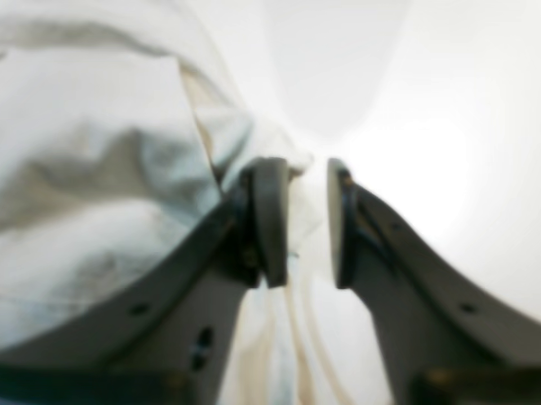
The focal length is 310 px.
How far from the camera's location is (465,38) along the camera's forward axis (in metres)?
0.250

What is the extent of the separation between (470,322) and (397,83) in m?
0.228

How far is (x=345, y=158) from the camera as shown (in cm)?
22.0

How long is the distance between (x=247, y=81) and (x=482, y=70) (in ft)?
0.658

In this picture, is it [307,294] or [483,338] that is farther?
[307,294]

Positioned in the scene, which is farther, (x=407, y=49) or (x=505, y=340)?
(x=407, y=49)

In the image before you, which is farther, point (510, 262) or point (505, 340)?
point (510, 262)

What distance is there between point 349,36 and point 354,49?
0.012 metres

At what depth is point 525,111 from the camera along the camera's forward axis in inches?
9.56

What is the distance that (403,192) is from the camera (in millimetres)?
219

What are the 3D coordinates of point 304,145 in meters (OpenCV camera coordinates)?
(0.025, -0.040, 0.219)

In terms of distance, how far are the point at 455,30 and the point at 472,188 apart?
14.1 cm

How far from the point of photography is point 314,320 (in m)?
0.197

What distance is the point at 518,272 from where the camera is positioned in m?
0.217

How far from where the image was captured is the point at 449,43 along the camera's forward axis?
0.247 meters

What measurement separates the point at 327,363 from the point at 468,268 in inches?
4.88

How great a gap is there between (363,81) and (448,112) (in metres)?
0.075

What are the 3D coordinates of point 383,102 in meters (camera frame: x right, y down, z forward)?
(0.088, -0.078, 0.231)

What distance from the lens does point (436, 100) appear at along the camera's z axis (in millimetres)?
236

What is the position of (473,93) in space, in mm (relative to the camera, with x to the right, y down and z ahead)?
(170, -92, 241)

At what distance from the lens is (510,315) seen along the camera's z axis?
0.166ft
